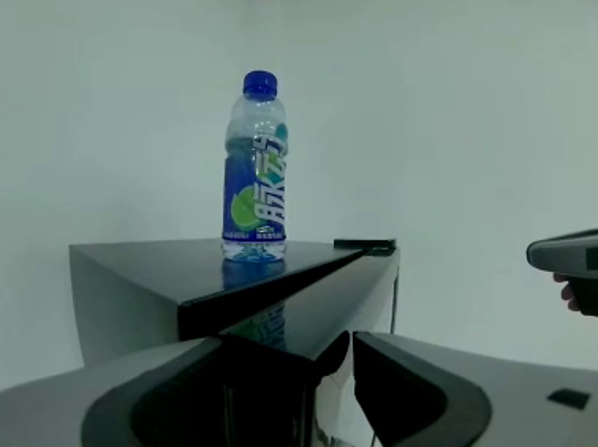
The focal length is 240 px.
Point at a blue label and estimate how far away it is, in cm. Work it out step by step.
Location: (258, 209)
Edge pixels: (253, 242), (257, 137)
Size in the image = √((257 - 253)² + (242 - 137)²) = 105 px
Real size ≈ 10.4 cm
Distance = focal length · real size / size in the image = 240 · 10.4 / 105 = 23.8 cm
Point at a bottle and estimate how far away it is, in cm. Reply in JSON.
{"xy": [258, 172], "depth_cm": 22.8}
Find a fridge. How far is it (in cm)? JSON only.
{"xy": [170, 270], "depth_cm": 16.0}
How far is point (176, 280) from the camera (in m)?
0.143
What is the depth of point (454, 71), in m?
0.649
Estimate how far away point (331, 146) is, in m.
0.791
